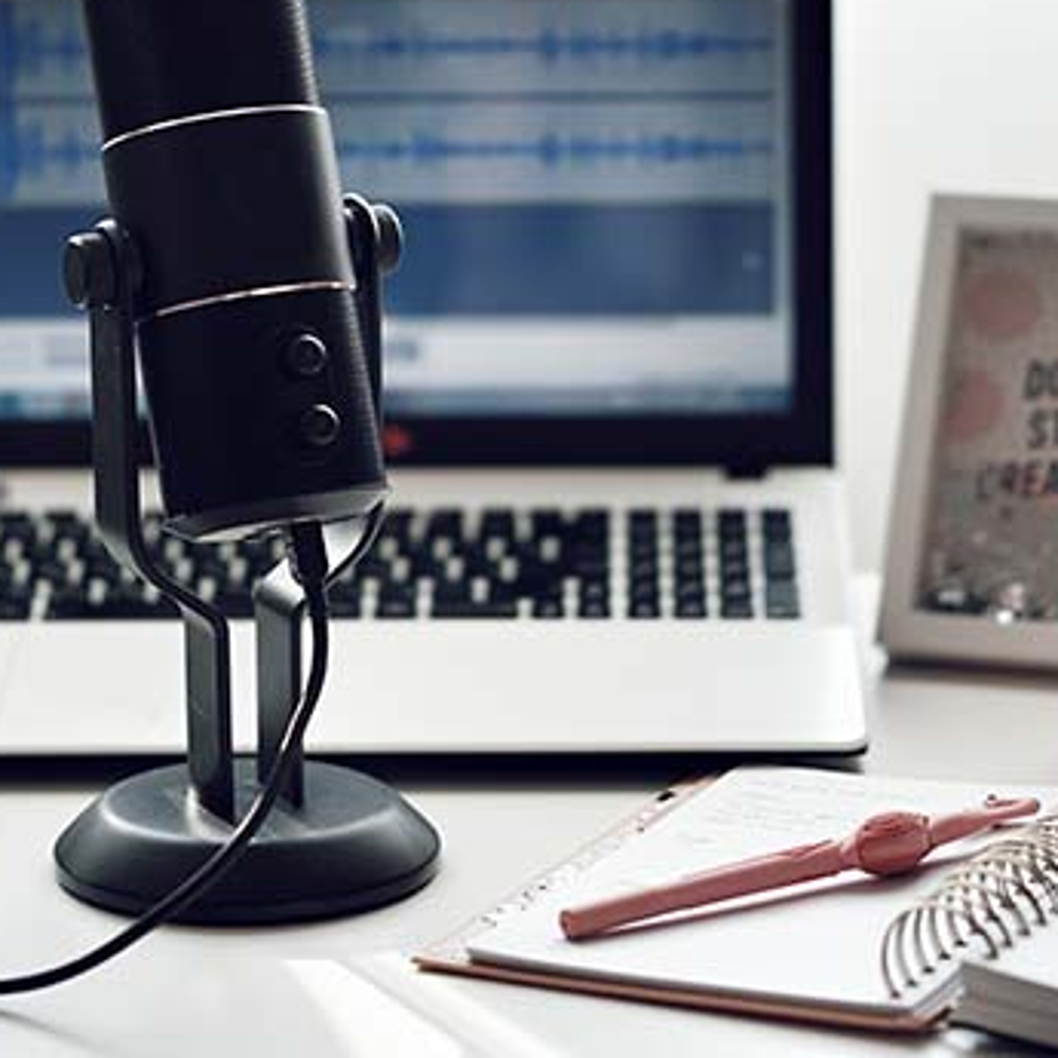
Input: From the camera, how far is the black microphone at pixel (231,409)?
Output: Around 128.9 centimetres.
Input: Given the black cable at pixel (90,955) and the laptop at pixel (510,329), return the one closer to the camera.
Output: The black cable.
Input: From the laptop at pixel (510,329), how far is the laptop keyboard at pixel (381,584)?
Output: Around 13.2 centimetres.
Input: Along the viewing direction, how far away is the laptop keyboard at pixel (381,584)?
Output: Around 153.7 centimetres.
